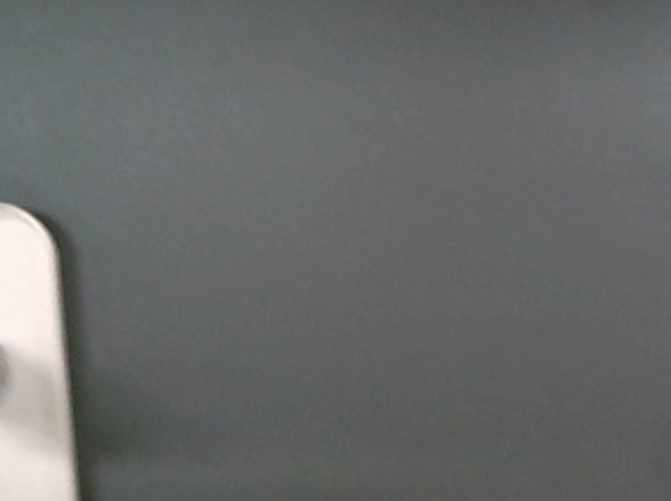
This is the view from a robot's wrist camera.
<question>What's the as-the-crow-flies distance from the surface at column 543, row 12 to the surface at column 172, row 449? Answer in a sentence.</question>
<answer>Taking depth into account, the surface at column 543, row 12 and the surface at column 172, row 449 are 14.7 inches apart.</answer>
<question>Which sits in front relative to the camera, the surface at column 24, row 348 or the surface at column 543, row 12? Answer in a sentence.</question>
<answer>Between the surface at column 24, row 348 and the surface at column 543, row 12, the one more in the foreground is the surface at column 543, row 12.</answer>
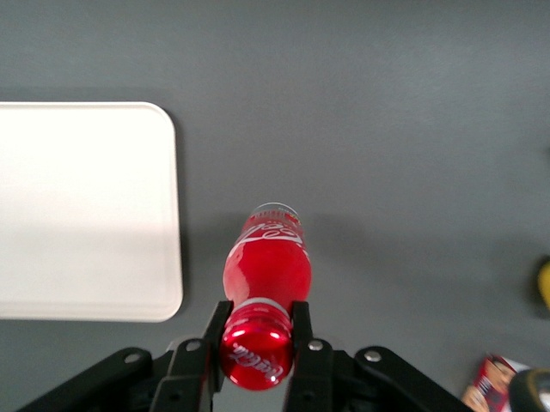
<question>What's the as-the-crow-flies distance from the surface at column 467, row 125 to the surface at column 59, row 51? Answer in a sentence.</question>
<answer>Taking depth into account, the surface at column 467, row 125 and the surface at column 59, row 51 are 17.6 inches apart.</answer>
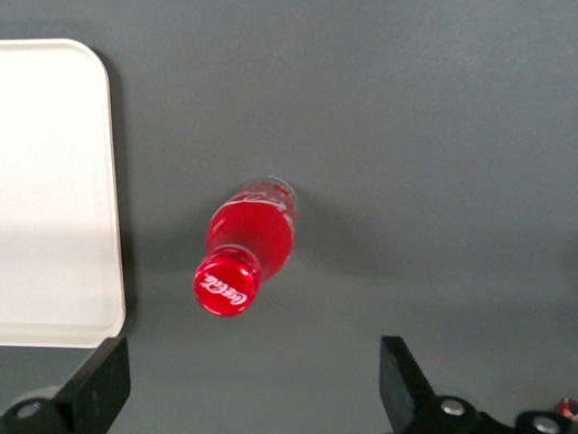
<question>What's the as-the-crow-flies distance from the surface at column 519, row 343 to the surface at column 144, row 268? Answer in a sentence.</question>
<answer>Taking depth into account, the surface at column 519, row 343 and the surface at column 144, row 268 are 13.4 inches apart.</answer>
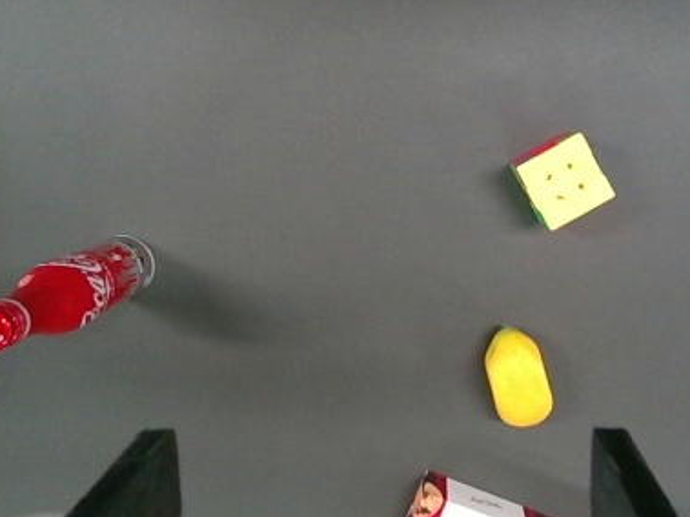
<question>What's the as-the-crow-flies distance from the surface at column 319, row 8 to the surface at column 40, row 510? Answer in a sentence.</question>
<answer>Taking depth into account, the surface at column 319, row 8 and the surface at column 40, row 510 are 20.1 inches apart.</answer>
